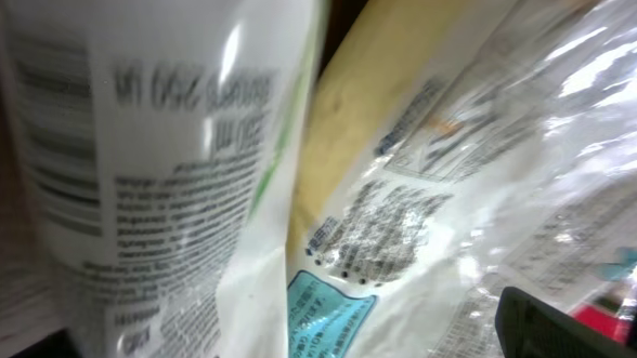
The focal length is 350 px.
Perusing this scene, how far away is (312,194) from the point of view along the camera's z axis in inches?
4.90

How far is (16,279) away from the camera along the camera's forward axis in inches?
3.92

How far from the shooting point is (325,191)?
12.4 centimetres

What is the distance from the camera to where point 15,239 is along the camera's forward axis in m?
0.10

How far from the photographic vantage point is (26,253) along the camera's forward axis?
0.321ft

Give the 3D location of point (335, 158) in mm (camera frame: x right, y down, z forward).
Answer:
(6, -7, 121)

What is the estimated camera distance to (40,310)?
0.349 ft

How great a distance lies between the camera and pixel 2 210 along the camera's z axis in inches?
3.58

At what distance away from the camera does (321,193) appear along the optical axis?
0.12m

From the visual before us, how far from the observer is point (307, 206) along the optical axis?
12.6 cm
